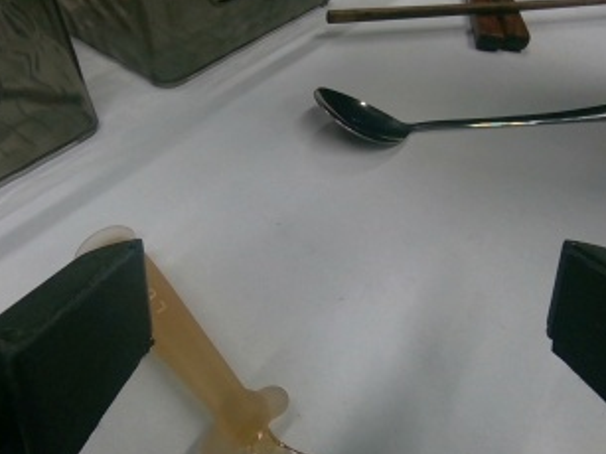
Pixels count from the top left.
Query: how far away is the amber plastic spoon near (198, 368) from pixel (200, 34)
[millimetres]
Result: About 166 millimetres, straight-line.
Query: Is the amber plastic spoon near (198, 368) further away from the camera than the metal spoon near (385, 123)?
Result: No
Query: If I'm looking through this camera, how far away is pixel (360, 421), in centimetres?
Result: I'd estimate 12.7 centimetres.
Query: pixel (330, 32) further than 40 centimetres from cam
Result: No
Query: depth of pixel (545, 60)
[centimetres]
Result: Estimated at 27.2 centimetres.
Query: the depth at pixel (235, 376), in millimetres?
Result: I'd estimate 124 millimetres.
